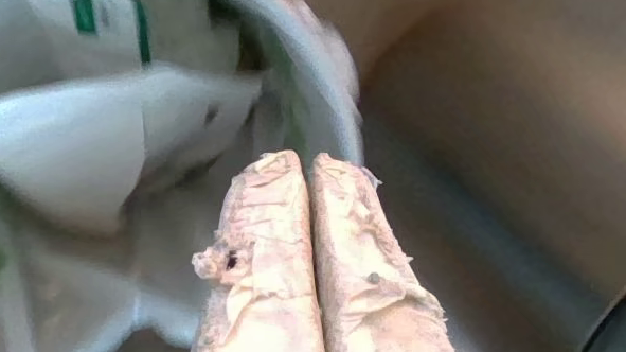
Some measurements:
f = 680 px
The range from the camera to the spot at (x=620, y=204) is 30.8 cm.
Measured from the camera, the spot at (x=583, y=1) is 57.2 cm away.
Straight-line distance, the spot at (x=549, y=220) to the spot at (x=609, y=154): 4.0 cm.
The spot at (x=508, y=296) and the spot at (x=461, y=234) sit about 5.6 cm from each other.
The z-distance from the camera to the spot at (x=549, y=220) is 33.6 cm.
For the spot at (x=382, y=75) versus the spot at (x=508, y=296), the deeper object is the spot at (x=382, y=75).
